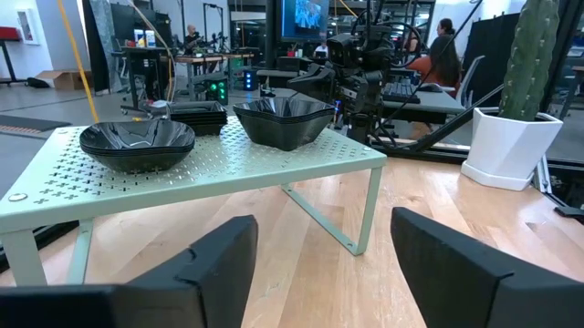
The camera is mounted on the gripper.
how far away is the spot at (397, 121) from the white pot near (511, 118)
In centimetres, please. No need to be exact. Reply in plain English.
Looks like 57 centimetres.
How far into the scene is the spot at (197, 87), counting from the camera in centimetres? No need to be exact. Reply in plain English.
It's about 401 centimetres away.
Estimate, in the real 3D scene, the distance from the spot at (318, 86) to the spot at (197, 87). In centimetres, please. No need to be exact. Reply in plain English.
That's roughly 385 centimetres.
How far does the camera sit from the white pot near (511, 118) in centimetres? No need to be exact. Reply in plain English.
The camera is 58 centimetres from the white pot near (511, 118).
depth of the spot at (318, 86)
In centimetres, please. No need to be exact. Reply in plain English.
It's 53 centimetres away.
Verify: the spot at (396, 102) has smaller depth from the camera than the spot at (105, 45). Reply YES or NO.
YES
